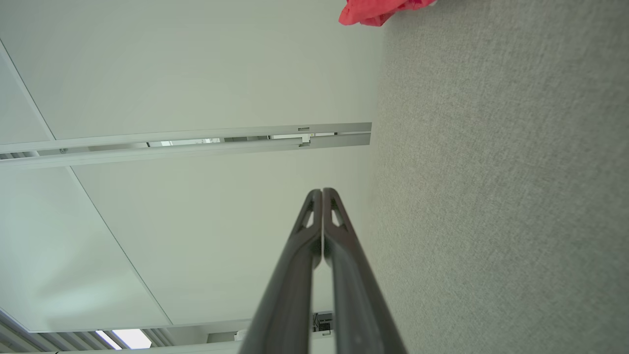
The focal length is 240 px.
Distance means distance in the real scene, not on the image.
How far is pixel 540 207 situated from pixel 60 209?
1265 millimetres

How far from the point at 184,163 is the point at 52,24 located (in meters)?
0.476

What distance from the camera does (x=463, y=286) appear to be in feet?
0.633

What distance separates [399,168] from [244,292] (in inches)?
43.88

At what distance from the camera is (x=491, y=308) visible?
16.6 centimetres

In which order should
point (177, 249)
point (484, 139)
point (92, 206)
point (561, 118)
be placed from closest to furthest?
point (561, 118) < point (484, 139) < point (92, 206) < point (177, 249)

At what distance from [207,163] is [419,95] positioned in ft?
2.361

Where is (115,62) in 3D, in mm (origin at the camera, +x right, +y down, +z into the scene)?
(-527, -304, 630)

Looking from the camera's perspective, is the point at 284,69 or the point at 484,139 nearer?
the point at 484,139

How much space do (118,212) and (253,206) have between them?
0.497 meters

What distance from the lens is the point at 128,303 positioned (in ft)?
3.741

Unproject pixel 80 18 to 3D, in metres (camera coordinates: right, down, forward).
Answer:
(-0.582, -0.395, 0.572)

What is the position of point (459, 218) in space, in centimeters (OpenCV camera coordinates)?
(11.8, 3.4, 19.2)

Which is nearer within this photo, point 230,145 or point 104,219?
point 230,145

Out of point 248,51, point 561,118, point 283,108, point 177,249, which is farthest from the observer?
point 177,249

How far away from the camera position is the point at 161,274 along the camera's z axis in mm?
1053

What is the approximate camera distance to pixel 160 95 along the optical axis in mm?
680

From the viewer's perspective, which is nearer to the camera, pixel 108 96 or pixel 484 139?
pixel 484 139

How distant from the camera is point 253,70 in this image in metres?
0.664

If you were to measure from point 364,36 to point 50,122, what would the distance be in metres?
0.955

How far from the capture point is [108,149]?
752 millimetres

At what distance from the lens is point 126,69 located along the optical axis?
640 millimetres

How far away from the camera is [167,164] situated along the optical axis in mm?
792
